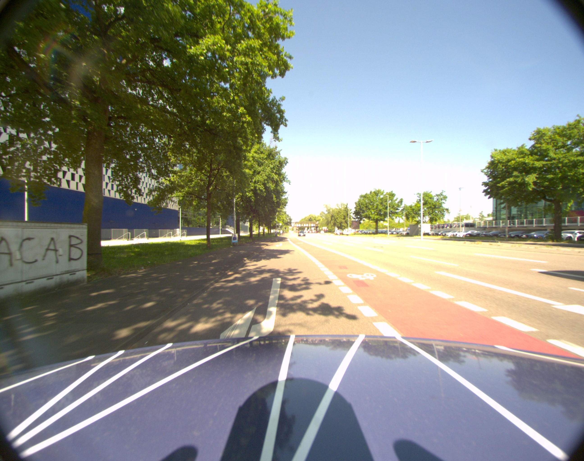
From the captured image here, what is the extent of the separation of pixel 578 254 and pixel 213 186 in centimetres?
2032

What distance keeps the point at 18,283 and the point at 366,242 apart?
79.3 ft

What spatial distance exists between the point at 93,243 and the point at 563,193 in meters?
33.5

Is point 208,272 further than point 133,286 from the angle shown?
Yes

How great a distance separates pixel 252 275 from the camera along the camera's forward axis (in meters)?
7.78

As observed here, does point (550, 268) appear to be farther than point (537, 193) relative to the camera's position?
No

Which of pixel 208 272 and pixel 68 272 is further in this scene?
pixel 208 272

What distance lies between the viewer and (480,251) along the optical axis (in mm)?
12894

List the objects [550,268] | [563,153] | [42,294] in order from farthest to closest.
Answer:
[563,153] > [550,268] > [42,294]

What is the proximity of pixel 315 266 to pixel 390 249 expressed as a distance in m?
9.24

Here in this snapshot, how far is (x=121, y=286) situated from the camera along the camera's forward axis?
229 inches

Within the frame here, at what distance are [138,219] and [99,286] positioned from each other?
27.0m

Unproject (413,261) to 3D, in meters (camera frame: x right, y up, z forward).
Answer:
(5.80, -1.39, 9.88)

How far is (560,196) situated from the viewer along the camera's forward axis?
19032 millimetres

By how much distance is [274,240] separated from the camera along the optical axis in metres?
33.6

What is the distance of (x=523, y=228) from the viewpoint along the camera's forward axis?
3950 cm

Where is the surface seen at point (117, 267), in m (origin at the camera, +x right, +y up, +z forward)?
(-6.88, -1.35, 8.04)

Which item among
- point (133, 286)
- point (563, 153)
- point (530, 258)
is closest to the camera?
point (133, 286)

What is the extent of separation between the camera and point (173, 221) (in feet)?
118

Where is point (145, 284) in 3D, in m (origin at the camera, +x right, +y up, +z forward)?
(-4.38, -1.54, 6.10)

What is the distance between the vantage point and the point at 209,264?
394 inches

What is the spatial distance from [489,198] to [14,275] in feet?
107

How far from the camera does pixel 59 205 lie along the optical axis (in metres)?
18.0
